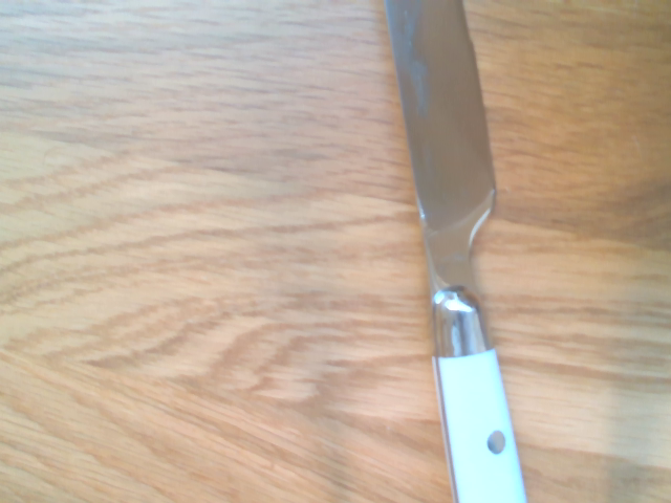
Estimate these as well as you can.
(1) Say how far the surface at x=64, y=201 is from the silver blade near x=446, y=157.
Solution: 3.3 in
(2) Estimate how far from the lens the surface at x=232, y=265 is.
Solution: 5.5 in
(3) Is the silver blade near x=446, y=157 at less than 3 in from the camera? Answer yes or no.
Solution: no
(4) What's the depth of the surface at x=466, y=342 in this frame?
Solution: 5.3 in
(5) I'm wondering how far the surface at x=267, y=211 is from the surface at x=287, y=62.
Solution: 1.3 in
(6) Checking: how far is the surface at x=64, y=201 from my camera right now?
Solution: 5.6 in
(7) In this picture, how far from the camera is the surface at x=258, y=473?
Solution: 5.6 in
(8) The surface at x=267, y=211 is how far from the camera?
Solution: 5.5 in
